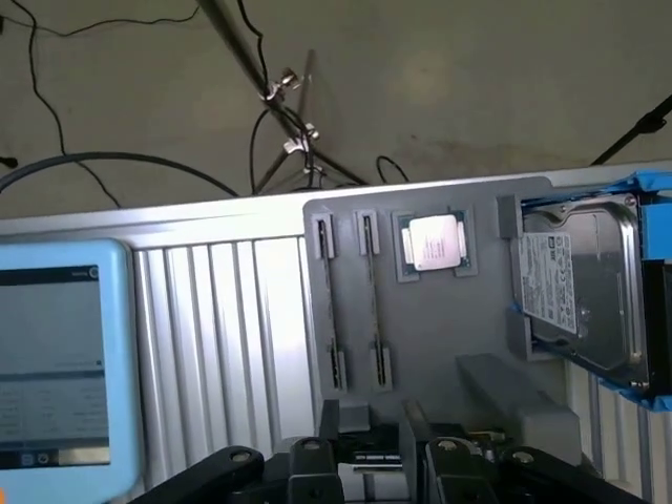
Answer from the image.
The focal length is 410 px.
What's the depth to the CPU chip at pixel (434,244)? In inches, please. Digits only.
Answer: 13.0
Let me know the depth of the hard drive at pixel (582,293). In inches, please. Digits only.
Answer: 9.4
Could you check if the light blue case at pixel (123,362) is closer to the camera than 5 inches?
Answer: No.
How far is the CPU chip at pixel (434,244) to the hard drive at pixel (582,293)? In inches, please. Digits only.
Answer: 4.6
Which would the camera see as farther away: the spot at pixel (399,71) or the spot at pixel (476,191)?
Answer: spot at pixel (399,71)
